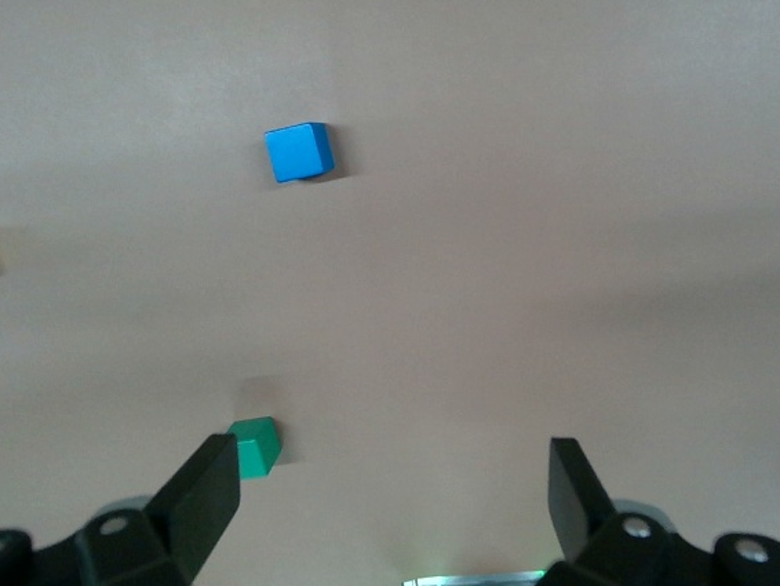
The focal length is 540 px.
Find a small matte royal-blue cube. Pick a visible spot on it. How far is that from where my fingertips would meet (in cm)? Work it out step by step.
Where the fingertips would meet: at (399, 451), depth: about 16.4 cm
Small matte royal-blue cube: at (301, 155), depth: about 51.1 cm
Ahead = object depth - fingertip depth = 51.1 - 16.4 = 34.7 cm
Right of the fingertips: about -11.7 cm
Down from the fingertips: about -15.8 cm
Total distance = sqrt(ahead^2 + right^2 + down^2) = sqrt(34.7^2 + (-11.7)^2 + (-15.8)^2) = 39.9 cm
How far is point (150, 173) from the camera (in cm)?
57.0
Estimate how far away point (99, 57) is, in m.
0.542
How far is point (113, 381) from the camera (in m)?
0.634
